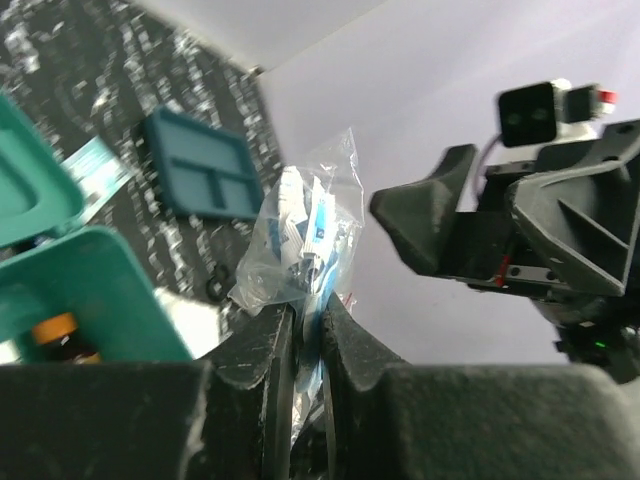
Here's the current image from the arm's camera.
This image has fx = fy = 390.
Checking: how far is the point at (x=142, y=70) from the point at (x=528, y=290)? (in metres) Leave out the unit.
0.578
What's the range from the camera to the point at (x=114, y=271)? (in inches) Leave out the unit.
11.4
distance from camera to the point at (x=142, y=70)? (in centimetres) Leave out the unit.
56.7
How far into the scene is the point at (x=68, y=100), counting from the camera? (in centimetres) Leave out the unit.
43.8
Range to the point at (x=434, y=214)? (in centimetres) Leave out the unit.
24.2
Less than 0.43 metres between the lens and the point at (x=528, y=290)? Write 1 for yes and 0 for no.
1
